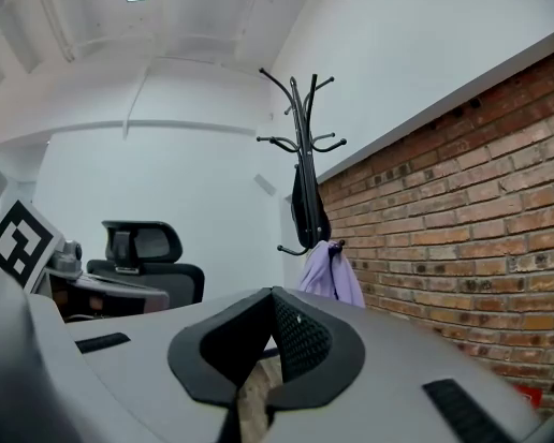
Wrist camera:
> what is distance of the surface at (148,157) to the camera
1059 mm, roughly.
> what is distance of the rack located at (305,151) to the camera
487 mm, roughly.
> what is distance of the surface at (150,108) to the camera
1054 mm, roughly.
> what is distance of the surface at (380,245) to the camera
689 mm, roughly.
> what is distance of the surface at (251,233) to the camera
1319 mm, roughly.
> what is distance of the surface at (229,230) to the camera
1253 mm, roughly.
